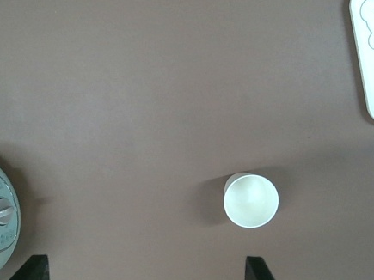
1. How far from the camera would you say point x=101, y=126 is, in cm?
55.4 cm
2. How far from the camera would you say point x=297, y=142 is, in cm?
55.4 cm
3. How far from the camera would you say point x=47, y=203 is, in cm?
56.4 cm
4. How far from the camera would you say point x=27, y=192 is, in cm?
56.3 cm
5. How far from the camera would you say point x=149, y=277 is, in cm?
57.2 cm
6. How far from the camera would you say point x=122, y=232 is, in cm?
56.7 cm
